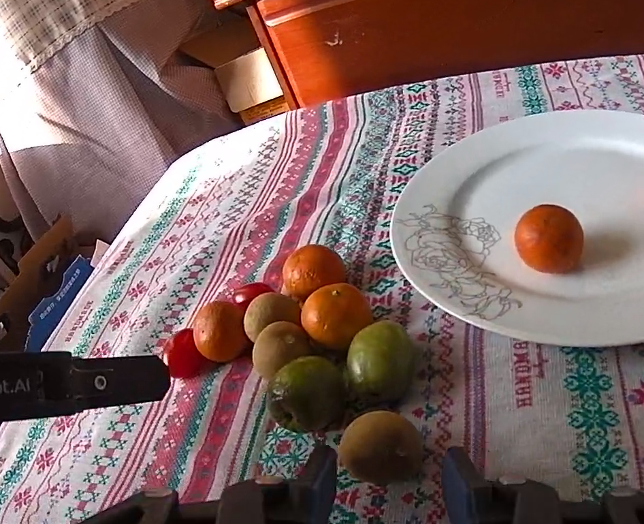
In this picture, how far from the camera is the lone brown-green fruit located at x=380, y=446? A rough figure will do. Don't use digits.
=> fourteen centimetres
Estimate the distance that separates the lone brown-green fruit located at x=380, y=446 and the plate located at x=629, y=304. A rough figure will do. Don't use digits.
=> twelve centimetres
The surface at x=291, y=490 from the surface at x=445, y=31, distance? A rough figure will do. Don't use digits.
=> forty centimetres
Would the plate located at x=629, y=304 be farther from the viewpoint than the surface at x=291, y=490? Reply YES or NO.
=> YES
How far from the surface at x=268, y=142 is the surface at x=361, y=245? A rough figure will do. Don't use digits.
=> twenty-one centimetres
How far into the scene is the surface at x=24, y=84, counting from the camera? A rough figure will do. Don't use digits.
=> fifty-six centimetres
